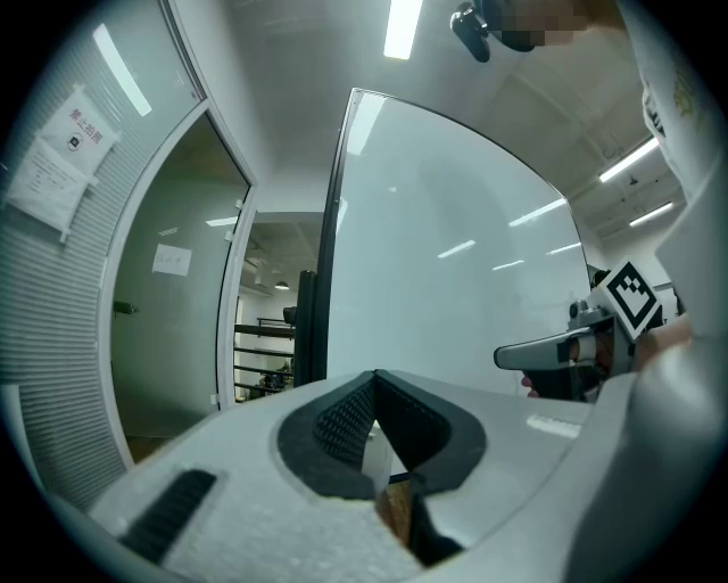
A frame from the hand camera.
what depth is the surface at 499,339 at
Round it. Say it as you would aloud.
Twenty-seven centimetres
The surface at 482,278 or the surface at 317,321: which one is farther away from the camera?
The surface at 482,278
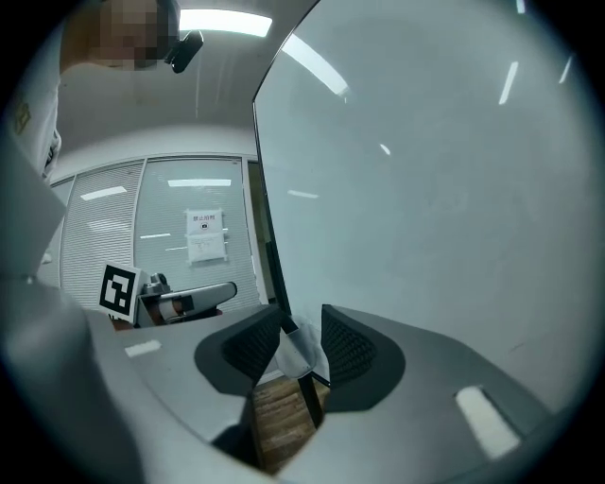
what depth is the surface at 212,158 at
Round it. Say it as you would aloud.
One hundred twenty-nine centimetres
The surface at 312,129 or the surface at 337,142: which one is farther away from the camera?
The surface at 312,129
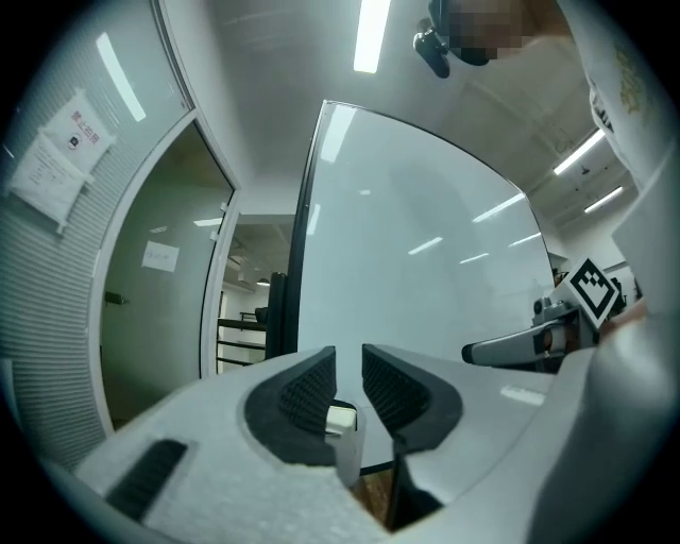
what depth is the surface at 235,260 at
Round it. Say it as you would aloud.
Four hundred one centimetres
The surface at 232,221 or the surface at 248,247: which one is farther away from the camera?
The surface at 248,247
